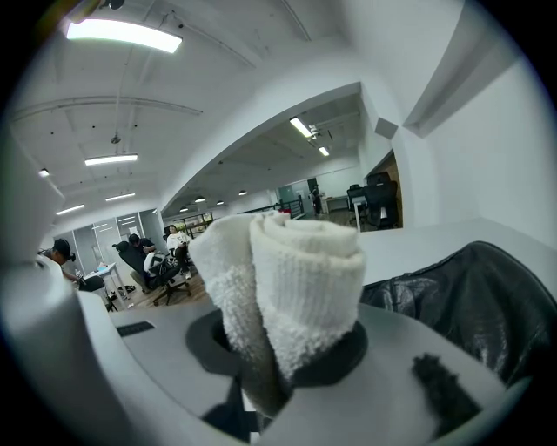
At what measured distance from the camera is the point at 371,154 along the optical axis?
101.24 inches

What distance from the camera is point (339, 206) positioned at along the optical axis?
530.2cm

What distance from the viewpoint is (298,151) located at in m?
5.329

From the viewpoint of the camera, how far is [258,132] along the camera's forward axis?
1.729 m

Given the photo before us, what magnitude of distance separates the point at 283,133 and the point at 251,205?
9.624 feet

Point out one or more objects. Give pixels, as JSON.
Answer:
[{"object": "backpack", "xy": [470, 306]}, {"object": "cloth", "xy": [287, 280]}]

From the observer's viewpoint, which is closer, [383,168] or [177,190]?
[383,168]

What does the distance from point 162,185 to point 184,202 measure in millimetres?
1234

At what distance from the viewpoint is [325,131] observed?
316.8 cm

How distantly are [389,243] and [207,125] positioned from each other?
3.309 metres

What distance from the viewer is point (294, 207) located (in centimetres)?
525.3

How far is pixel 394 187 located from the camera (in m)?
1.432

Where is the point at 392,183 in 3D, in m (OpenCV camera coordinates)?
(1.533, -0.580, 1.432)

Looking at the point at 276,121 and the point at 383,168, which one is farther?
the point at 383,168

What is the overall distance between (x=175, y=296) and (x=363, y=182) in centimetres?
657.5

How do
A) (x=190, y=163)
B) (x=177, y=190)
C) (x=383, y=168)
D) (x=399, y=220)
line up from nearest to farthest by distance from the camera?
(x=399, y=220), (x=383, y=168), (x=190, y=163), (x=177, y=190)

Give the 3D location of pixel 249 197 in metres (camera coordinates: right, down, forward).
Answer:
(-1.284, -1.163, 5.249)

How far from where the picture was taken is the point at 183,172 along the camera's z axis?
116.25 inches
